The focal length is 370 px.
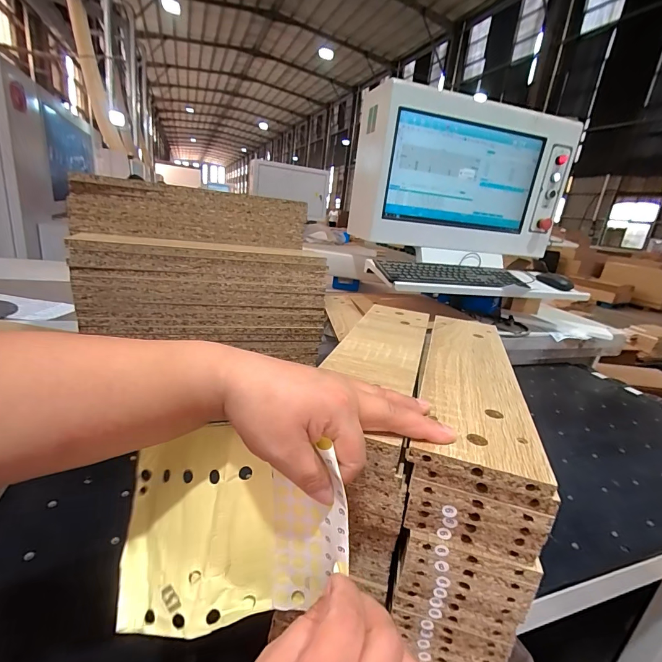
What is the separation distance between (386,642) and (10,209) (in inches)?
83.80

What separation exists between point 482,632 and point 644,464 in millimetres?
636

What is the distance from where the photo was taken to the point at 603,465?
0.681m

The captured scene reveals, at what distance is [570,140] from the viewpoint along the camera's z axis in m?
1.004

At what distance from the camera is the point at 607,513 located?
0.573 meters

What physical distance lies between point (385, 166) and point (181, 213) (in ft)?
1.802

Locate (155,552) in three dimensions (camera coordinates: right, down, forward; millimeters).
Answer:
(-128, 161, 267)

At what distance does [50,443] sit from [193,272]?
0.378 m

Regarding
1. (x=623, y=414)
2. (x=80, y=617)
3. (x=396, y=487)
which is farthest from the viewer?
(x=623, y=414)

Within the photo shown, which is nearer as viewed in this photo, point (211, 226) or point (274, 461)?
point (274, 461)

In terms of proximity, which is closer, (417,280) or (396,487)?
(396,487)

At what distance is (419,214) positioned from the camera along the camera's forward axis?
103.1 centimetres

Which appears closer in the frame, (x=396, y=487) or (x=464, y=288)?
(x=396, y=487)

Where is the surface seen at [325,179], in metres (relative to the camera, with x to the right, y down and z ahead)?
(-0.039, -1.117, 2.701)

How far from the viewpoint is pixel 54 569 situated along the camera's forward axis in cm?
38.7

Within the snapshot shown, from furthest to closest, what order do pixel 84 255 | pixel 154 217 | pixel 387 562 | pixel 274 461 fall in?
pixel 154 217
pixel 84 255
pixel 387 562
pixel 274 461

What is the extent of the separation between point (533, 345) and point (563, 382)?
0.132 meters

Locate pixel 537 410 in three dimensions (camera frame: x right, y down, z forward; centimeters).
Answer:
(48.0, 18.5, 85.3)

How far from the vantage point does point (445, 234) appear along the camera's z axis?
1.079m

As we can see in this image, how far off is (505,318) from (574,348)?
0.238 m

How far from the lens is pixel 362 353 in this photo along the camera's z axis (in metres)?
0.393

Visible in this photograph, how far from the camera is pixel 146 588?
26.0 cm

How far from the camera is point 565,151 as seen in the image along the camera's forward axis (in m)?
1.015
